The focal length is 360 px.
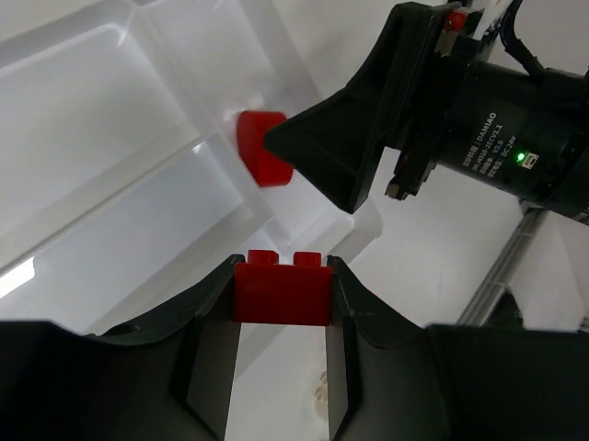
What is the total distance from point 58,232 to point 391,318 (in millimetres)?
238

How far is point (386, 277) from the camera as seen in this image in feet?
1.371

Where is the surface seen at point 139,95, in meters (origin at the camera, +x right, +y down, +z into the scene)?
(-0.113, -0.094, 0.262)

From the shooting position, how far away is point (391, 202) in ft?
1.369

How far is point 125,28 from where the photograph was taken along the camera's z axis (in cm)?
25.5

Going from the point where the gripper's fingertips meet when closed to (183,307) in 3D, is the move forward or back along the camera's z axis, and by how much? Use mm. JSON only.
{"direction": "back", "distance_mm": 60}

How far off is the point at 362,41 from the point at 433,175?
7.28 inches

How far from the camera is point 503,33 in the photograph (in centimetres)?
17.7

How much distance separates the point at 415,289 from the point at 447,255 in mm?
75

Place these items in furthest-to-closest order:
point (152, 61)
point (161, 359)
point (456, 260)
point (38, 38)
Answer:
point (456, 260), point (152, 61), point (38, 38), point (161, 359)

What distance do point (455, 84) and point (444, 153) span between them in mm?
36

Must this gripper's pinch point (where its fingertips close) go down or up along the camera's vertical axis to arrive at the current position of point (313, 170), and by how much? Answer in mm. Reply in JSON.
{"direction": "up", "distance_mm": 48}

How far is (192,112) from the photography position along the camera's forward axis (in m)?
0.283

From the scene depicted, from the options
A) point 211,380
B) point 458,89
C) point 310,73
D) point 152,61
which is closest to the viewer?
point 211,380

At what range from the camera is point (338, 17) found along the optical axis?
0.365 metres

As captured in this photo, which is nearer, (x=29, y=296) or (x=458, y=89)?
(x=458, y=89)

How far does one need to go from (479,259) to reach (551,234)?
0.218 meters

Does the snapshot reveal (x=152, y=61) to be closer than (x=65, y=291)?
No

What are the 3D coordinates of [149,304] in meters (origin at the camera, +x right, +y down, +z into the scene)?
(-0.110, 0.061, 0.272)

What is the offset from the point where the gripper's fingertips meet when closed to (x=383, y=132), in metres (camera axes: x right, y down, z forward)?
(0.048, -0.060, 0.023)

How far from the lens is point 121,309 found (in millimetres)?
262

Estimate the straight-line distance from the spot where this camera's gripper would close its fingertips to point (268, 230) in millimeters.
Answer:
178

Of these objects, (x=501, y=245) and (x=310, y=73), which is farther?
(x=501, y=245)

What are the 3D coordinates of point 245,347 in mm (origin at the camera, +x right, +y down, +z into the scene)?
(-44, 110, 319)

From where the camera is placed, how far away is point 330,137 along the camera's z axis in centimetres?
19.7

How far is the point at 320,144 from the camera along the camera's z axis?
0.668 feet

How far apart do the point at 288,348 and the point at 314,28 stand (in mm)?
311
